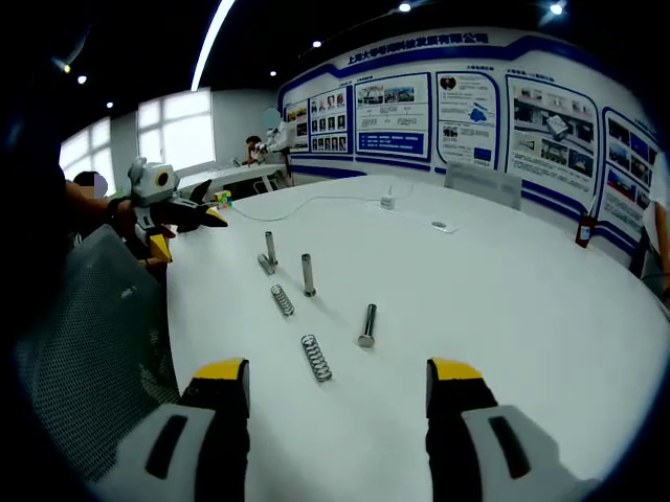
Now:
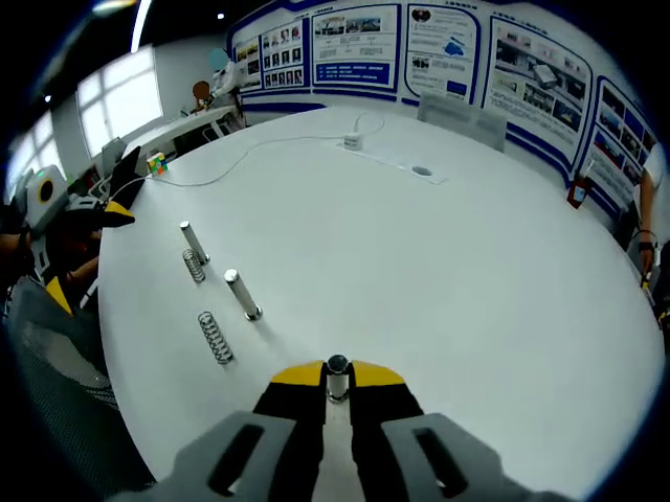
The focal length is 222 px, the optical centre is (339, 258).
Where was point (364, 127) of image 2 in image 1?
[397, 191]
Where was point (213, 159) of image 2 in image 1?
[274, 205]
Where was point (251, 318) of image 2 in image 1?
[309, 295]
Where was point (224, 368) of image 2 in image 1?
[283, 320]
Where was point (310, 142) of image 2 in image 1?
[354, 202]
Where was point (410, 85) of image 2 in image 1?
[442, 154]
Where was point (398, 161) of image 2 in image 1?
[422, 218]
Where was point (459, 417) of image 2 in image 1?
hidden
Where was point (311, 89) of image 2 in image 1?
[354, 156]
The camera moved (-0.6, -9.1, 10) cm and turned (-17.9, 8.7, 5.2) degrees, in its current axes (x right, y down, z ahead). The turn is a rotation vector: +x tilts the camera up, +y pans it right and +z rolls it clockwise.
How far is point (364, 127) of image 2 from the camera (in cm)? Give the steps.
Same point in image 1: (397, 191)
Lens distortion: too large to triangulate
Depth by eye ≈ 62.3 cm
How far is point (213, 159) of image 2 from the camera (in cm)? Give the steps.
Same point in image 1: (274, 205)
Lens distortion: too large to triangulate
Depth by eye ≈ 47.0 cm
